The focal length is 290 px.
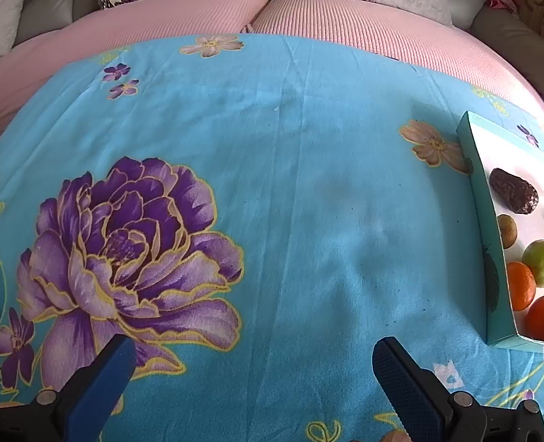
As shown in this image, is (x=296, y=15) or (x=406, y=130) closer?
(x=406, y=130)

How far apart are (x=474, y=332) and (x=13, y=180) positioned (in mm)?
422

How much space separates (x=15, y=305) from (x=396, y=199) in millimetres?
300

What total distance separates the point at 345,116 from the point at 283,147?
81mm

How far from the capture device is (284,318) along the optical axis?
0.152m

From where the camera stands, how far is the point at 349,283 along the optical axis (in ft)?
0.540

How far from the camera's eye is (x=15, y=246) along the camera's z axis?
0.535 feet

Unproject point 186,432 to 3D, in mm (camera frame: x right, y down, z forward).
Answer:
(-42, 107, 111)

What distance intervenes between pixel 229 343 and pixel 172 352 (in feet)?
0.107

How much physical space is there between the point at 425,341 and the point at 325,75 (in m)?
0.289

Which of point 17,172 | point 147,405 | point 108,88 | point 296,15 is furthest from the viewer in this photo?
point 296,15

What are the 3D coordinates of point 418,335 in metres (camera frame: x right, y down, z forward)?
(0.091, 0.067, 0.147)

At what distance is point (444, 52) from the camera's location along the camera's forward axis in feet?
1.349

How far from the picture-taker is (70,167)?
21.0cm

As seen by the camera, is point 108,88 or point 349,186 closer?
point 349,186

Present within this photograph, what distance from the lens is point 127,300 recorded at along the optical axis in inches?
5.97

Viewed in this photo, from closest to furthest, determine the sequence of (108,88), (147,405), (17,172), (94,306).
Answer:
(147,405) → (94,306) → (17,172) → (108,88)

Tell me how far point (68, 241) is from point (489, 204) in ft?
1.051

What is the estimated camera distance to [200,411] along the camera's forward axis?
0.119 m

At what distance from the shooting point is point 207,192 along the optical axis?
19.7 cm

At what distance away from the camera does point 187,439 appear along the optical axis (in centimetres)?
10.9

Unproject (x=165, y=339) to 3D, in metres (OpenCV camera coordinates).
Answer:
(-0.059, 0.065, 0.141)
